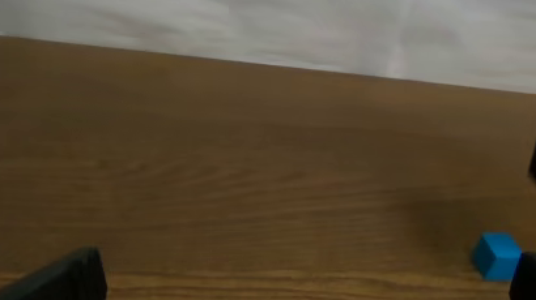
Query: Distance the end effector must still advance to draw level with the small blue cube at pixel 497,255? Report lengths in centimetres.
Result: ~19 cm.
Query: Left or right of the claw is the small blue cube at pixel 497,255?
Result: Right.
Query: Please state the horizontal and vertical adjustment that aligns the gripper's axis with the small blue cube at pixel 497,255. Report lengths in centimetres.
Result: Right by 14 cm and down by 17 cm.
